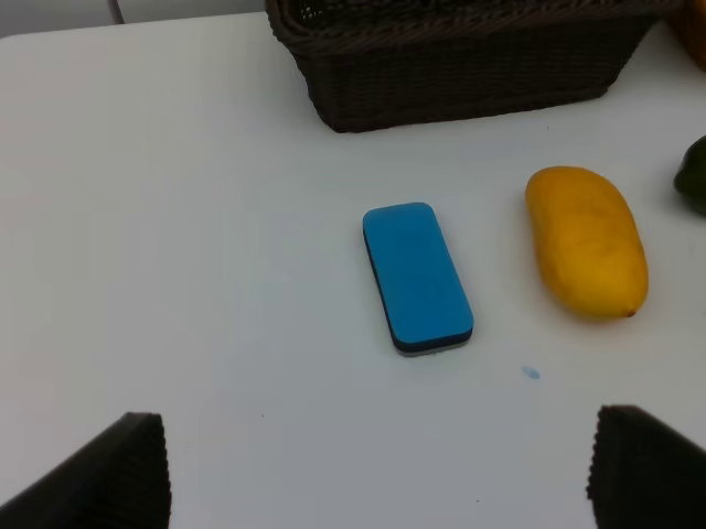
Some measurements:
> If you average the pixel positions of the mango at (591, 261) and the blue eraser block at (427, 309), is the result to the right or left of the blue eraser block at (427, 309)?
right
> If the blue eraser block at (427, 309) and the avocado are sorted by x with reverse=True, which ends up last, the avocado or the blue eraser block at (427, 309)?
the blue eraser block
